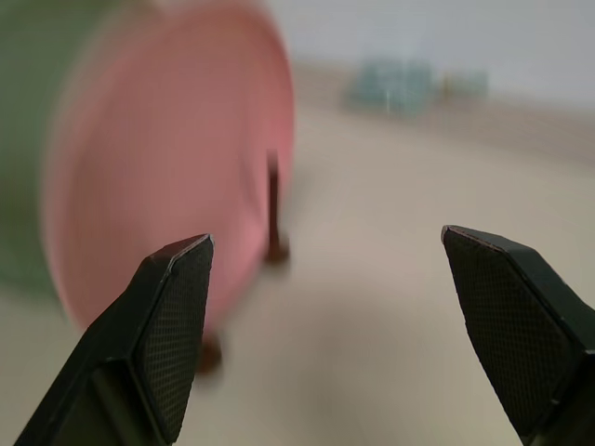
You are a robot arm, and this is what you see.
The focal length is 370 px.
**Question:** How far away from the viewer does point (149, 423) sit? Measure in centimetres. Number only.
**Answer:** 6.4

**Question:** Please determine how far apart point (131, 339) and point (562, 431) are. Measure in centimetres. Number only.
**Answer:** 7.3

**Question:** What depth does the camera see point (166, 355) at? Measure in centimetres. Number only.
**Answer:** 6.7

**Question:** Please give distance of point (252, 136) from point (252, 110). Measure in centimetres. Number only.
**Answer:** 1.7

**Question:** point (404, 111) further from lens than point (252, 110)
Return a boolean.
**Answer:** True

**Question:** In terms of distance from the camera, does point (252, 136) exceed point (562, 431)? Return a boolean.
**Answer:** True

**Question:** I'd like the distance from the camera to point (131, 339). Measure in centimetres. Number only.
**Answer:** 5.8

